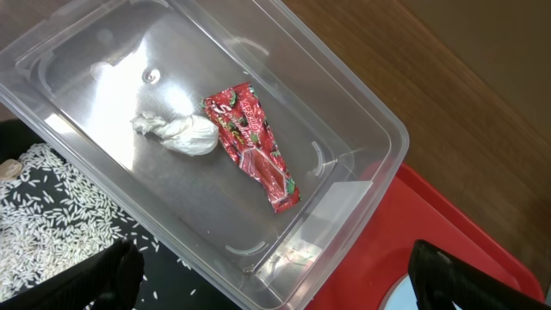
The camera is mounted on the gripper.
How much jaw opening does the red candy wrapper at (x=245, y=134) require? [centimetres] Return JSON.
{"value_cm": 4.5}
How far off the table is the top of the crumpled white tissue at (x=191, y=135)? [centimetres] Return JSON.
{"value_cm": 4.2}
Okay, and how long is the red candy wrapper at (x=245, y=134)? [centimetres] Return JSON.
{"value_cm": 13.7}
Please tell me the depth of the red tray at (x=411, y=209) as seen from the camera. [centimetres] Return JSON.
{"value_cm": 33.6}
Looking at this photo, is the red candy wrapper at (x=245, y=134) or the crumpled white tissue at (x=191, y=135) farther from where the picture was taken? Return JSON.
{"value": "red candy wrapper"}
